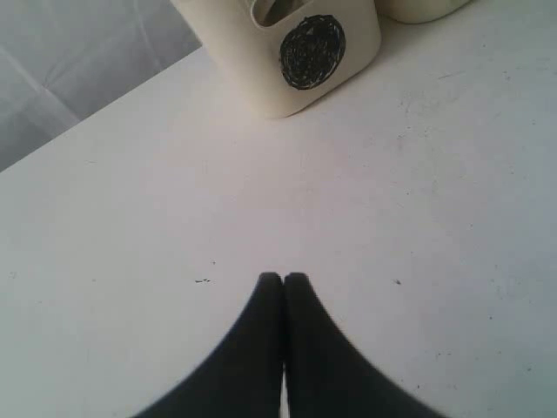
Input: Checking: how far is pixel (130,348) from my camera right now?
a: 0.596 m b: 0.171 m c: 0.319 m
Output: c
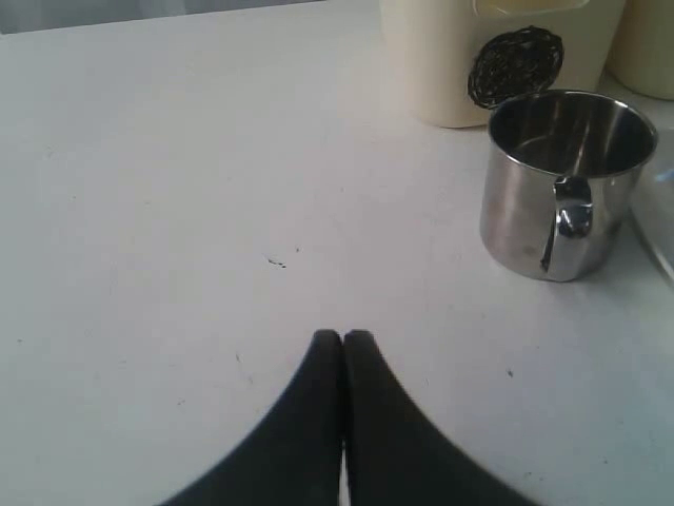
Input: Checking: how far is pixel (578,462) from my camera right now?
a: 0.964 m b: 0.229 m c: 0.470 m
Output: b
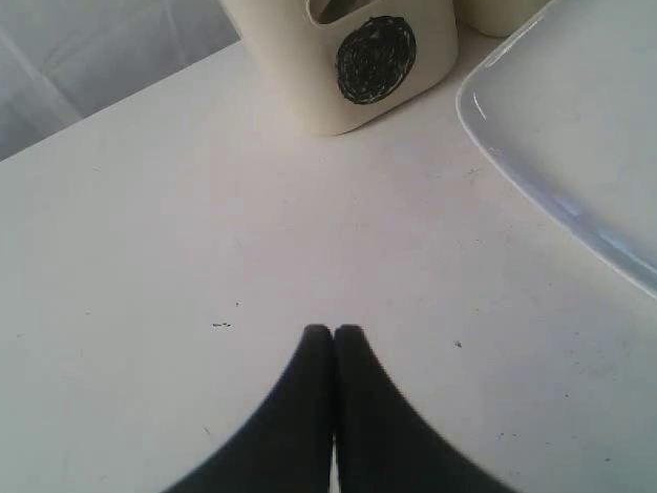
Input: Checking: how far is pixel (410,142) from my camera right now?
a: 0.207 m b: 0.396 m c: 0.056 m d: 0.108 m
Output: b
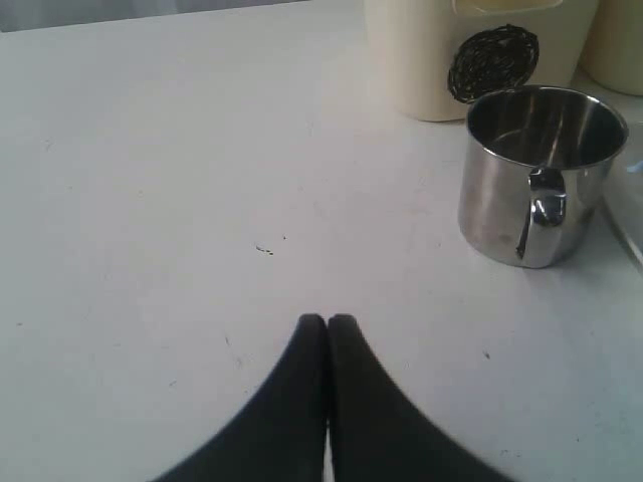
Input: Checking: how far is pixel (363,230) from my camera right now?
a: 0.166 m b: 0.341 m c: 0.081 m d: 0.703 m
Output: b
